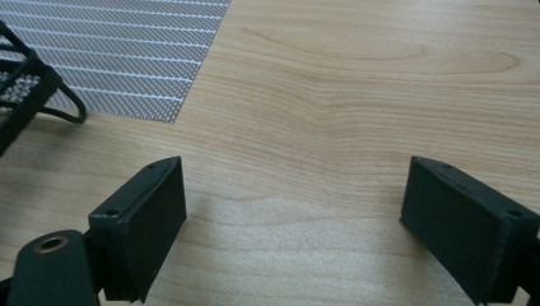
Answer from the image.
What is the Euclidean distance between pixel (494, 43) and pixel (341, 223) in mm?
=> 128 millimeters.
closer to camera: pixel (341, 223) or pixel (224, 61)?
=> Pixel (341, 223).
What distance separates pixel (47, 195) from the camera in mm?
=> 111 millimeters.
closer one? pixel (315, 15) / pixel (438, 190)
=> Pixel (438, 190).
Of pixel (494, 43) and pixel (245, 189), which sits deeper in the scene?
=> Pixel (494, 43).
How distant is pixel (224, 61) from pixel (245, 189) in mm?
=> 72 millimeters.
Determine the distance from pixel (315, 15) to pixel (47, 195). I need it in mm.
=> 158 millimeters.
